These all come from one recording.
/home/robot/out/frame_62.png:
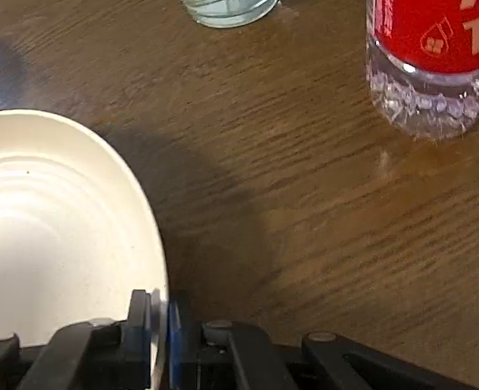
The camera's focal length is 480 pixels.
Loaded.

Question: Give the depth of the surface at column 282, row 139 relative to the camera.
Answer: It's about 236 mm away.

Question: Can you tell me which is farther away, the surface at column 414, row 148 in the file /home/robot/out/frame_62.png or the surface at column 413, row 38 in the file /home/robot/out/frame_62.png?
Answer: The surface at column 414, row 148 in the file /home/robot/out/frame_62.png is the farther one.

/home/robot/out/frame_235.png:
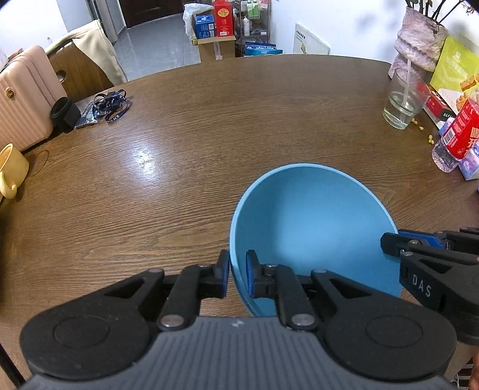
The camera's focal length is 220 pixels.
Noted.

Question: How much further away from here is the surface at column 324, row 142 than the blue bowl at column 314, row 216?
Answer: 137 mm farther.

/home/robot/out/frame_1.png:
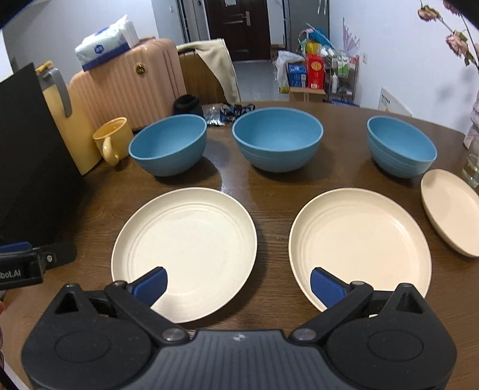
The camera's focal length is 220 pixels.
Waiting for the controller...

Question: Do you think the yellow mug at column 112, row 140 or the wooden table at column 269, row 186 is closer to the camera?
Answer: Pretty sure it's the wooden table.

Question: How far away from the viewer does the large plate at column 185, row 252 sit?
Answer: The camera is 288 mm from the large plate at column 185, row 252.

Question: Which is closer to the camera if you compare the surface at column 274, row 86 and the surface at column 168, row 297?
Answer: Pretty sure it's the surface at column 168, row 297.

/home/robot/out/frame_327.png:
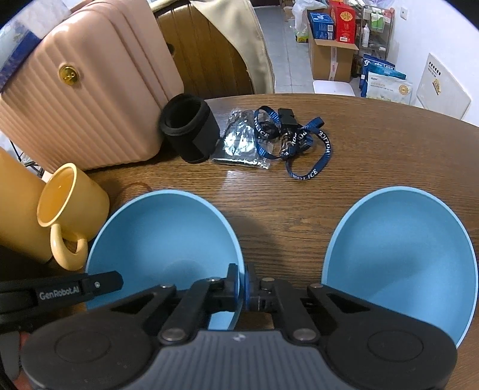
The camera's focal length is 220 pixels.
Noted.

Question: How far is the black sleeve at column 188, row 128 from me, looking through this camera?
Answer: The depth is 232 mm.

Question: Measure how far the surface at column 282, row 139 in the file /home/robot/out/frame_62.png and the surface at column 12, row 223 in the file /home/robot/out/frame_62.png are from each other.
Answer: I'd say 134 mm.

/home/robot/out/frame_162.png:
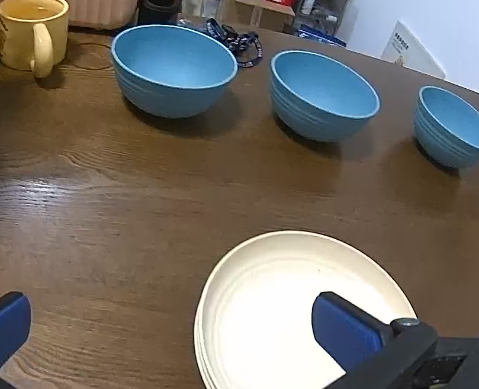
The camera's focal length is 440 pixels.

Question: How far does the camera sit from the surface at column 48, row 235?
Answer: It's 368 mm away.

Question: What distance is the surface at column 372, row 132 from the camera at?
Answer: Somewhere near 642 mm.

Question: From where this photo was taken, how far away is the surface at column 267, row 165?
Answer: That's 521 mm.

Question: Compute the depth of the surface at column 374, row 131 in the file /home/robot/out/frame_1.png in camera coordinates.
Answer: The surface at column 374, row 131 in the file /home/robot/out/frame_1.png sits about 359 mm away.

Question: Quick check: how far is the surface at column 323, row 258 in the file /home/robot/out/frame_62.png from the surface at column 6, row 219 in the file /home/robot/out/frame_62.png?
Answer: Around 141 mm, point to point.

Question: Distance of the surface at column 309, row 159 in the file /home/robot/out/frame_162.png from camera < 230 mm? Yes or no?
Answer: No.

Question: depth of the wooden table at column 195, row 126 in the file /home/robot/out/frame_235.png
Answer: Around 370 mm.

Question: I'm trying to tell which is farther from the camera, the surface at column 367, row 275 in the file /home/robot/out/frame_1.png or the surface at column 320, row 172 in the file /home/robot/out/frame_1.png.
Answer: The farther one is the surface at column 320, row 172 in the file /home/robot/out/frame_1.png.

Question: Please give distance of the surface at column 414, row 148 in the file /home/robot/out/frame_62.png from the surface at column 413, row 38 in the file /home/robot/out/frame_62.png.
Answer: Close to 69 mm.

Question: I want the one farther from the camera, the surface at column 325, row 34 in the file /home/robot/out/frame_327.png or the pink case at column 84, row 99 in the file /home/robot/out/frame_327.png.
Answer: That would be the surface at column 325, row 34 in the file /home/robot/out/frame_327.png.

